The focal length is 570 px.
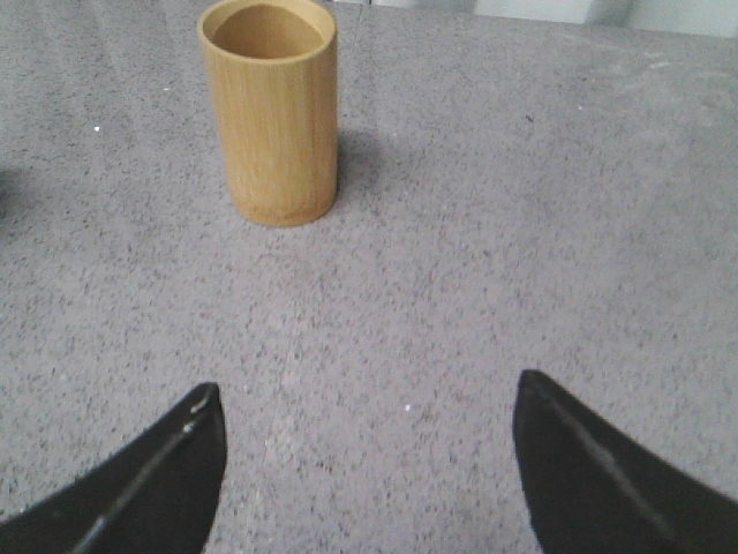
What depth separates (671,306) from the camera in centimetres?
37.2

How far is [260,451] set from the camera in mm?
295

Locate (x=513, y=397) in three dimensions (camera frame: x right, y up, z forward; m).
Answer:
(0.084, -0.076, 0.323)

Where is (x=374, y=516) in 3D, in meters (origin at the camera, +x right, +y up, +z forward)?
(0.004, -0.123, 0.277)

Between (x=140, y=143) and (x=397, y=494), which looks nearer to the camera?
(x=397, y=494)

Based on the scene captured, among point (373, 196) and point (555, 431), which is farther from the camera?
point (373, 196)

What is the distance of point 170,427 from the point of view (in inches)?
3.64

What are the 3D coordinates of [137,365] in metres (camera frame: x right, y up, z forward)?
(-0.129, -0.058, 0.325)

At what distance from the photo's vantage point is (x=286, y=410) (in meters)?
0.312

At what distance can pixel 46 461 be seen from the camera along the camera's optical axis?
287 millimetres

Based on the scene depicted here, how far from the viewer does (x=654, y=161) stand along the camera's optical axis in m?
0.473

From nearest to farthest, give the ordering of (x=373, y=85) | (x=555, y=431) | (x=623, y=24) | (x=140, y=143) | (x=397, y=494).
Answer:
(x=555, y=431) < (x=397, y=494) < (x=140, y=143) < (x=373, y=85) < (x=623, y=24)

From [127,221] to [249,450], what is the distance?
194 mm

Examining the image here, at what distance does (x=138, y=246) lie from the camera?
1.258 ft

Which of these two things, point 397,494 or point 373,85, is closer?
point 397,494

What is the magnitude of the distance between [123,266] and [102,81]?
225mm

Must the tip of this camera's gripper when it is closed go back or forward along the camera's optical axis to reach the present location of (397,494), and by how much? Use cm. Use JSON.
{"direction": "forward", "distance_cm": 16.8}

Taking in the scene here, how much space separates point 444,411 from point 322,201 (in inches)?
6.61

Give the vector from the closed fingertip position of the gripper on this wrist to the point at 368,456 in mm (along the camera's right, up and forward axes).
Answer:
(-1, -68, 180)

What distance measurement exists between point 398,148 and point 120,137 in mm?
223

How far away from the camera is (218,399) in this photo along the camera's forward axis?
0.105 m

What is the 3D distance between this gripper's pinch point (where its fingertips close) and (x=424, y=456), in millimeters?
197

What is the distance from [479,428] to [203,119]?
0.334 metres

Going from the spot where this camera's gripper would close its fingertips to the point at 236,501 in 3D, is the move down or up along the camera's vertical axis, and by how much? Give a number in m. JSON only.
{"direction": "down", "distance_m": 0.084}

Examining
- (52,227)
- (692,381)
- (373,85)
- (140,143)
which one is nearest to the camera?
(692,381)

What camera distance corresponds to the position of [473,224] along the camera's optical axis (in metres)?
0.414

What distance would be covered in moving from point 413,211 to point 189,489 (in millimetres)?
342
